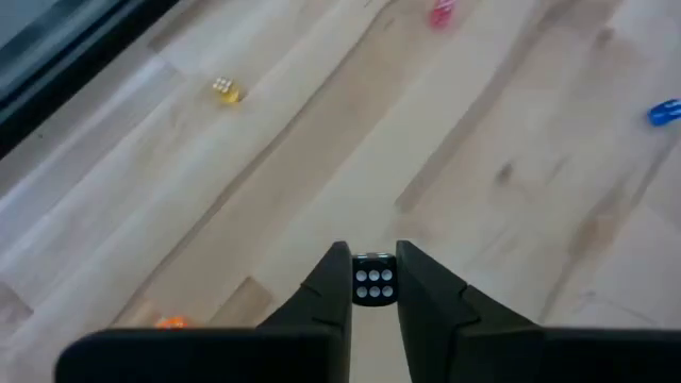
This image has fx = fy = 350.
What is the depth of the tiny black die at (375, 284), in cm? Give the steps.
Physical size ≈ 1.5 cm
Endpoints: (375, 253), (375, 305)
Size in the image = 305 - 253 = 52 px
Depth = focal length * physical size / size in the image = 350 * 1.5 / 52 = 10.1 cm
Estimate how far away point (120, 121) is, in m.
0.244
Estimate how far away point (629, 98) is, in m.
0.256
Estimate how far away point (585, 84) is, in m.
0.258
